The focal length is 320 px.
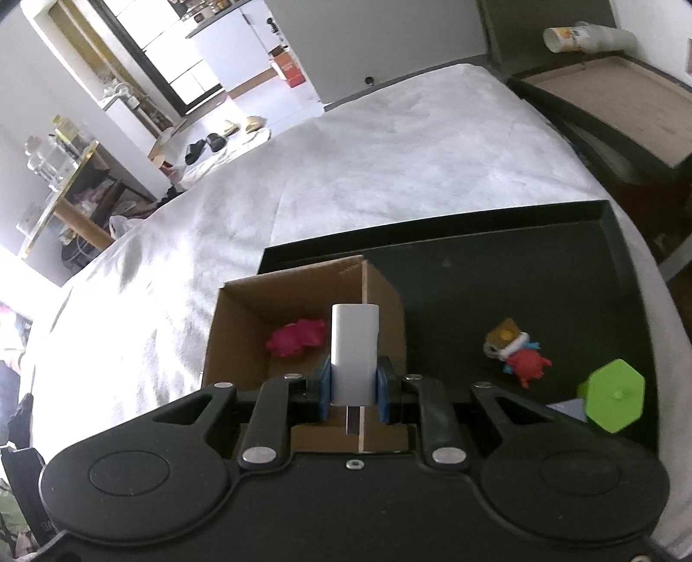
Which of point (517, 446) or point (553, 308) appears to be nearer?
point (517, 446)

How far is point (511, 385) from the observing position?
22.5 centimetres

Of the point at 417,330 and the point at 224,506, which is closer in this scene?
the point at 224,506

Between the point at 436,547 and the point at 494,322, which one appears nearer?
the point at 436,547

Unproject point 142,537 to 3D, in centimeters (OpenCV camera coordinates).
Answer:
(-3.3, 3.7, 3.2)

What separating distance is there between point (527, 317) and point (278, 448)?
244mm

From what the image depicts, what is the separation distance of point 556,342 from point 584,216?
128 millimetres

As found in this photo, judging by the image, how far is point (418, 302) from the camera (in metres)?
0.297

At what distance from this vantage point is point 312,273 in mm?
255

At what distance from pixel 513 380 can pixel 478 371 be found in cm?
3.0

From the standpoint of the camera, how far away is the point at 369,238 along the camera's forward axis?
0.342 meters

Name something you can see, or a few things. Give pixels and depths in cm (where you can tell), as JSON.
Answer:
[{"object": "black tray", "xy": [540, 267]}, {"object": "red crab-like toy", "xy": [525, 361], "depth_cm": 21.7}, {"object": "small brown-and-yellow toy", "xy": [504, 334], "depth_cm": 23.3}, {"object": "white wall charger", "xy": [354, 350]}]

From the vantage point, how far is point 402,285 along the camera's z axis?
311 mm

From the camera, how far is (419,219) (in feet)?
1.015

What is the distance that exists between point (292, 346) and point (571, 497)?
0.284m

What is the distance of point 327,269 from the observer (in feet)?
0.816

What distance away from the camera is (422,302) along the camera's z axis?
29.5 centimetres

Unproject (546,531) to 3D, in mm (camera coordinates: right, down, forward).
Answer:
(31, 37, 35)
